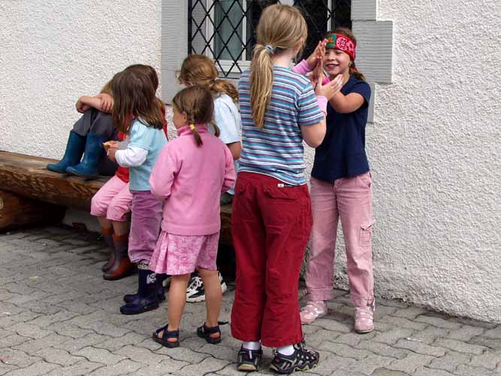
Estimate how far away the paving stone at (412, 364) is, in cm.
376.2
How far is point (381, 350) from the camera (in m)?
3.945
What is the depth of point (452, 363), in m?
3.785
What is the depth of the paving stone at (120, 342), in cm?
410.2
